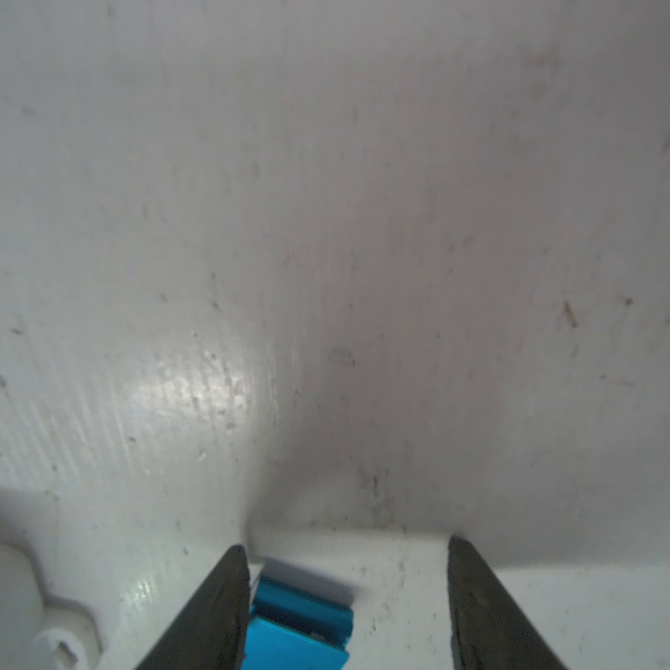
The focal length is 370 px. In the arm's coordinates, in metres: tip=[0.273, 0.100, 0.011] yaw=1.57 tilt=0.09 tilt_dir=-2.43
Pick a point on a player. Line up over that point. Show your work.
Player: pixel (294, 626)
Where the gripper would land: (320, 543)
Gap right in the image ~ -0.006 m
Gap up in the image ~ -0.015 m
Image right, in the arm's axes = (cos(yaw), sin(yaw)) = (cos(1.57), sin(1.57)) = (0.001, 1.000)
Image up, in the arm's axes = (-sin(yaw), cos(yaw)) = (-1.000, 0.001)
Move = gap right * image right + gap up * image up = -0.006 * (0.001, 1.000) + (-0.015) * (-1.000, 0.001) = (0.015, -0.006) m
Goal = tip + move = (0.273, 0.100) + (0.015, -0.006) = (0.288, 0.094) m
Length of the move = sqrt(0.015**2 + (-0.006)**2) = 0.016 m
Lined up to begin with (within 0.02 m)? 0.016 < 0.02, so yes
